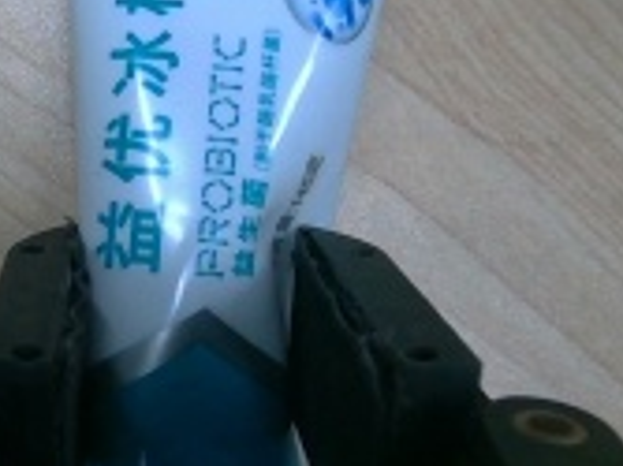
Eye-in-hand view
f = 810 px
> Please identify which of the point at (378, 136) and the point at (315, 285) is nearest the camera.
the point at (315, 285)
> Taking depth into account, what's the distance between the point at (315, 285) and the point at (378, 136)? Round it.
0.04 metres
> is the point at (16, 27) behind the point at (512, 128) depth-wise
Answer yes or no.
no
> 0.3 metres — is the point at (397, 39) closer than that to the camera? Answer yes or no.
yes
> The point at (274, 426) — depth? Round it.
0.09 metres
